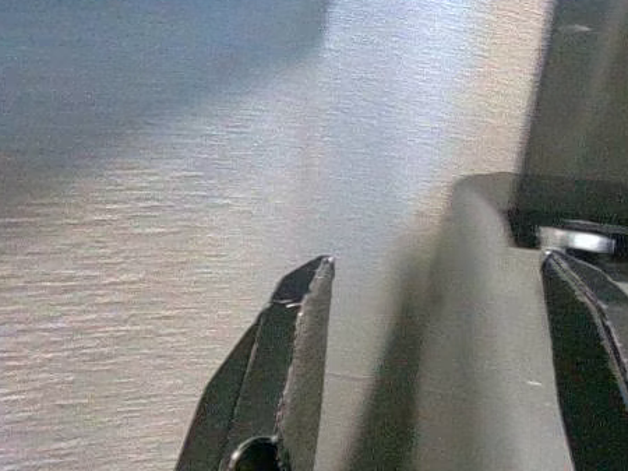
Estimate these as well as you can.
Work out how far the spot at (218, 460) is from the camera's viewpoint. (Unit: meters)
about 0.069 m
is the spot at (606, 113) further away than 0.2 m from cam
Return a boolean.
true
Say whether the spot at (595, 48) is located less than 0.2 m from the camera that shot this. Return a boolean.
false
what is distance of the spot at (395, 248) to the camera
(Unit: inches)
about 20.0 in
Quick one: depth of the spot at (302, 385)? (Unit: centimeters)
about 8.2 cm
